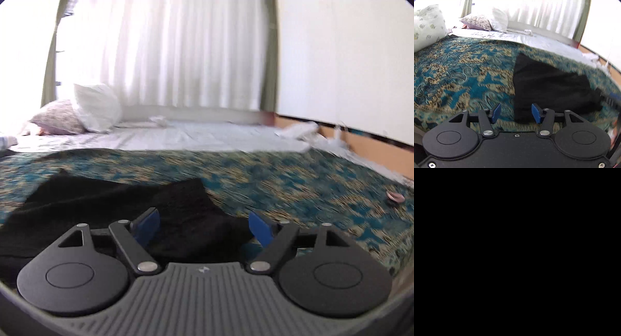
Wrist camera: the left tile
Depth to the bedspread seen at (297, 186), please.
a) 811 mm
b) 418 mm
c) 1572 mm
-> b)
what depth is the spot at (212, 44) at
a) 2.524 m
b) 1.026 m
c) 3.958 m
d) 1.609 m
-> d)
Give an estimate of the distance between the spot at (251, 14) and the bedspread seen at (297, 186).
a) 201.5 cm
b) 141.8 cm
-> a)
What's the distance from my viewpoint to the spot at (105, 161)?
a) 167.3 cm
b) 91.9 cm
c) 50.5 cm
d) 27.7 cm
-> c)
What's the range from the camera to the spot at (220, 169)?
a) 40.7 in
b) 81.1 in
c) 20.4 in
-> c)
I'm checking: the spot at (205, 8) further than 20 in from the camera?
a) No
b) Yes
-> b)
